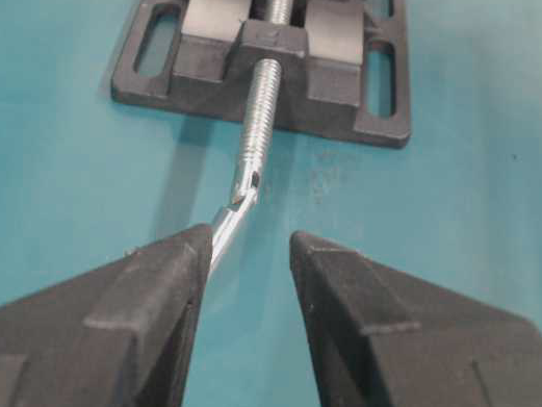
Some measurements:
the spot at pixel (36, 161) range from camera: 0.326m
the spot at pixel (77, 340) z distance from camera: 0.084m
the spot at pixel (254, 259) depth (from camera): 0.311m
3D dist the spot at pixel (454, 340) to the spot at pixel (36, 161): 0.275m
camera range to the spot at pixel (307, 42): 0.334m
